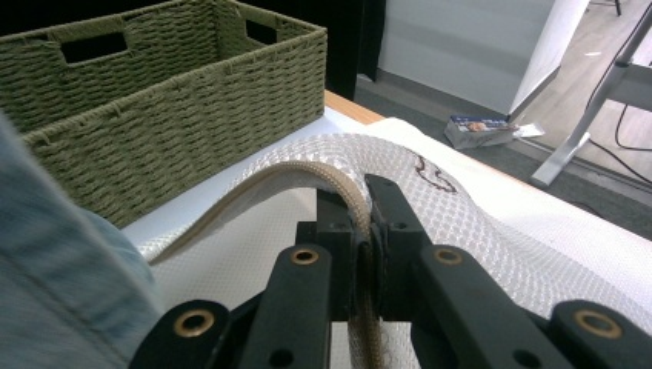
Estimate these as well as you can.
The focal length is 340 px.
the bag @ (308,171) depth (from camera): 11 centimeters.
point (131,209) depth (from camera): 32 centimeters.
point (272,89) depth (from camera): 38 centimeters.
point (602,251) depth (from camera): 30 centimeters.
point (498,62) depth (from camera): 143 centimeters.
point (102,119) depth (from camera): 26 centimeters.
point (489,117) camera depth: 156 centimeters.
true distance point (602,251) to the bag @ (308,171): 32 centimeters.
